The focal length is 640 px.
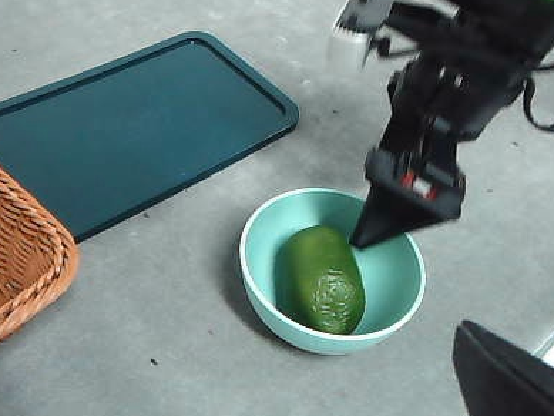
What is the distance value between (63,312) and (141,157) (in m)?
0.155

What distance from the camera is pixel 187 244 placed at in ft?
1.588

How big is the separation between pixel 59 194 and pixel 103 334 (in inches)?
4.98

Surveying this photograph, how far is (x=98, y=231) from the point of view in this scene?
0.474 metres

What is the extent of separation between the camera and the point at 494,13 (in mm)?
363

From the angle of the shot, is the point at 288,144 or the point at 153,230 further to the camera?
the point at 288,144

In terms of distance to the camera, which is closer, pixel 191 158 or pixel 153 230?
pixel 153 230

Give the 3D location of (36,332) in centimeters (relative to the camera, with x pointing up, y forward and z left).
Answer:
(-8.2, 41.6, 15.8)

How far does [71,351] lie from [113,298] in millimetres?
47

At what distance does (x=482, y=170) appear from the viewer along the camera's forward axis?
1.927 ft

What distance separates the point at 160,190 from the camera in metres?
0.510

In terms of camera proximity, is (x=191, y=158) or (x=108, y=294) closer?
(x=108, y=294)

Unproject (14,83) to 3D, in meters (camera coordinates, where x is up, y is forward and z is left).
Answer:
(0.114, 0.569, 0.238)

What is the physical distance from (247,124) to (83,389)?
27.5 centimetres

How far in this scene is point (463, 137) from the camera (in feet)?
1.387

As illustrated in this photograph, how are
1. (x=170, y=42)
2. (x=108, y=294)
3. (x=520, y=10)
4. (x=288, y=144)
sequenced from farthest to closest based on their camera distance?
(x=170, y=42), (x=288, y=144), (x=108, y=294), (x=520, y=10)

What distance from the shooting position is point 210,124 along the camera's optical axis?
56.8 cm

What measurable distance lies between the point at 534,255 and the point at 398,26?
9.54 inches

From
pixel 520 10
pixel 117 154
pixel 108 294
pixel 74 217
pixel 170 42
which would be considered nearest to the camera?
pixel 520 10

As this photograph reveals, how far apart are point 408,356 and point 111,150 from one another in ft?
0.922

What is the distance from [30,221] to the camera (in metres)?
0.398

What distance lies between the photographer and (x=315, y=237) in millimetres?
453

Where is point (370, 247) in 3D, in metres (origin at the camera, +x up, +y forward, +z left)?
(-0.027, 0.464, -0.066)
